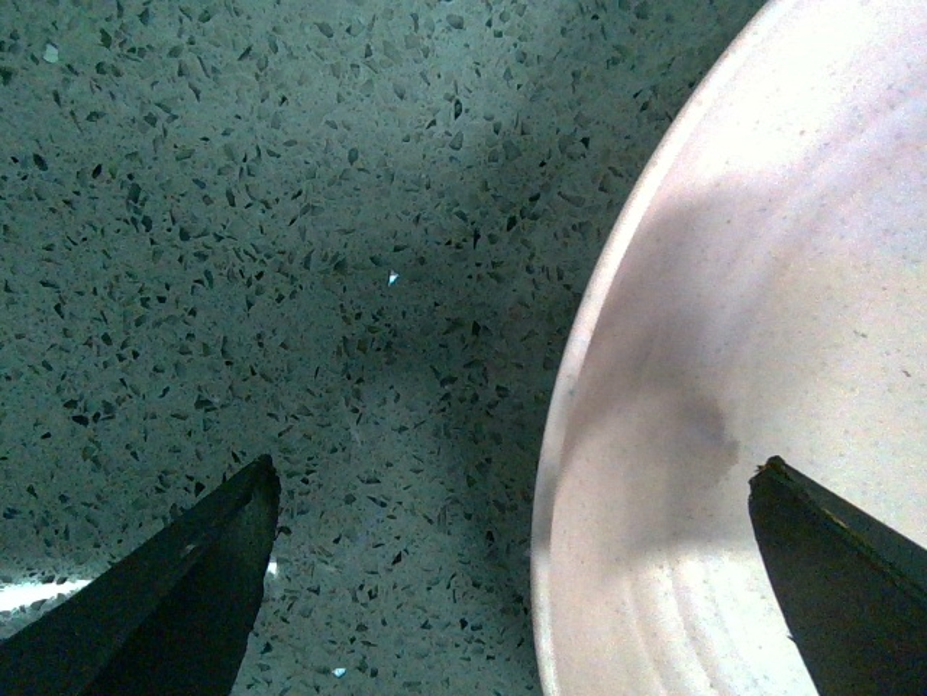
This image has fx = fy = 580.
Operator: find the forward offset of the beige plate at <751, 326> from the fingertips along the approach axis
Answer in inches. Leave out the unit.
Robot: 0.6
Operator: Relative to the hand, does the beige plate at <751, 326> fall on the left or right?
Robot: right
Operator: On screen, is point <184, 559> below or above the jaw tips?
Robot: below
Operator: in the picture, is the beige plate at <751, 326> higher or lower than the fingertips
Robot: higher
